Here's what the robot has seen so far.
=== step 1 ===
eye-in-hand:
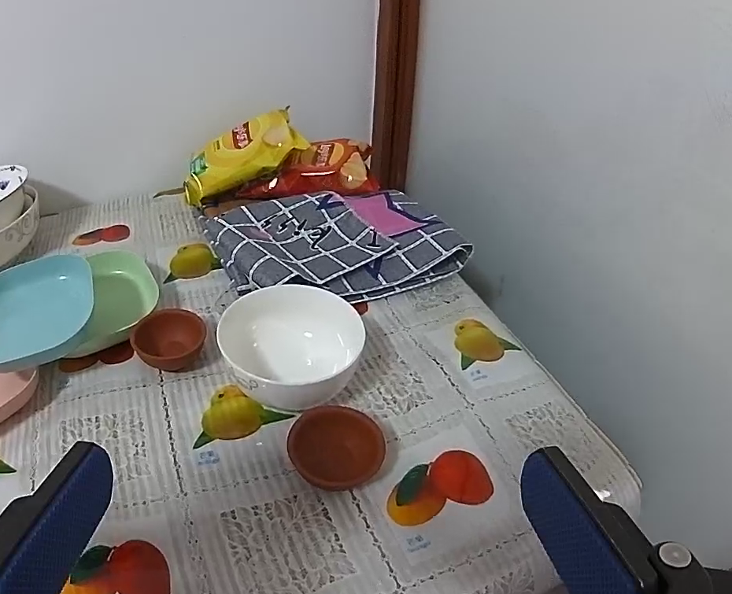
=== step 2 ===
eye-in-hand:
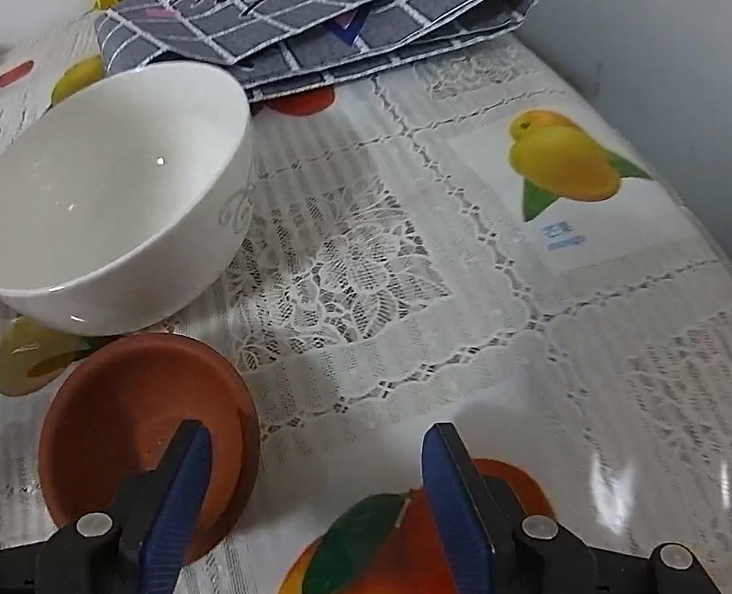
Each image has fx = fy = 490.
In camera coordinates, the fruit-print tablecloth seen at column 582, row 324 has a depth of 155 mm.
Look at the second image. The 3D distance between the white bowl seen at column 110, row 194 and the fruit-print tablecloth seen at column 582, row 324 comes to 201 mm.
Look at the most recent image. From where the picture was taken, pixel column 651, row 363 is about 145 mm away.
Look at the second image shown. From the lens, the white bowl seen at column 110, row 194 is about 194 mm away.
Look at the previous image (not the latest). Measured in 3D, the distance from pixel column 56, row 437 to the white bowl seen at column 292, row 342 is 233 mm.
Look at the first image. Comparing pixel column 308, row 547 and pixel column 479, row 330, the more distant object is pixel column 479, row 330.
